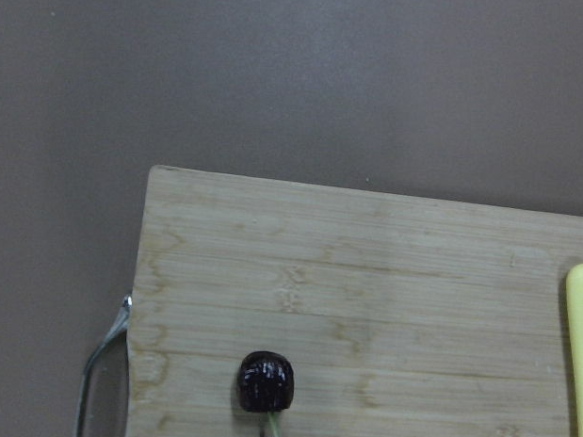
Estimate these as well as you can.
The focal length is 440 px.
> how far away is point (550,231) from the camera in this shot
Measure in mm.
231 millimeters.
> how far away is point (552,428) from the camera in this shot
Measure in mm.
219 millimeters.
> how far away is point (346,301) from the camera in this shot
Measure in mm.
213 millimeters.
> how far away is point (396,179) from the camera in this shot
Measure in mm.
240 millimeters.
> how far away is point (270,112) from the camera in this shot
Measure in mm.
234 millimeters.
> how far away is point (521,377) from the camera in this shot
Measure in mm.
220 millimeters.
